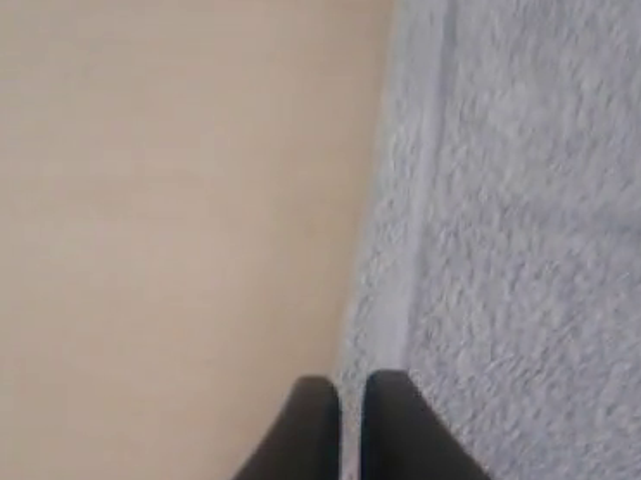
The z-distance from the camera to the point at (434, 458) is 9.0 cm.
The point at (254, 363) lies at a distance from the point at (289, 2) of about 13.5 cm.
Measured from the camera, the closer of the point at (178, 451) and the point at (80, 154) is the point at (178, 451).
